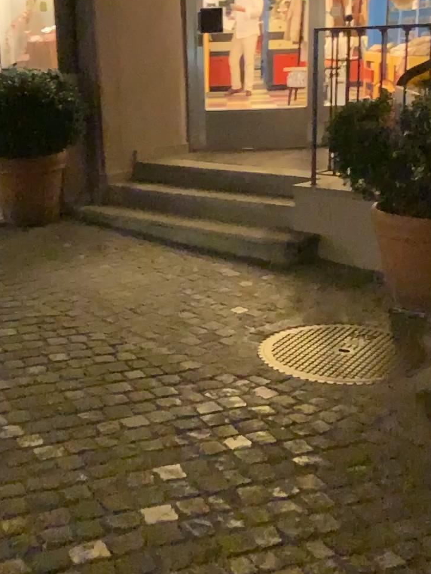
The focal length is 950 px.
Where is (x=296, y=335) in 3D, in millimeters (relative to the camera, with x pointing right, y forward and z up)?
(358, 4207, -218)

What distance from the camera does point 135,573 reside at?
244 centimetres

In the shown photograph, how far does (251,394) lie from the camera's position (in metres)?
3.58

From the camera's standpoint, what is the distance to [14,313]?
4.48 meters

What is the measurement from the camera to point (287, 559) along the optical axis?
2.50 metres

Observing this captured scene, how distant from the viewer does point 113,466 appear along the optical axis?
3.00m

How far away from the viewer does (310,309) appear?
4.59m

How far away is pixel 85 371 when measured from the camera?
12.4ft

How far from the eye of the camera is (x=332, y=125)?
4.45m

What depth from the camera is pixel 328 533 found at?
2.64 meters

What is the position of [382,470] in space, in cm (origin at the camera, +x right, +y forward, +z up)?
(53, 301, -58)
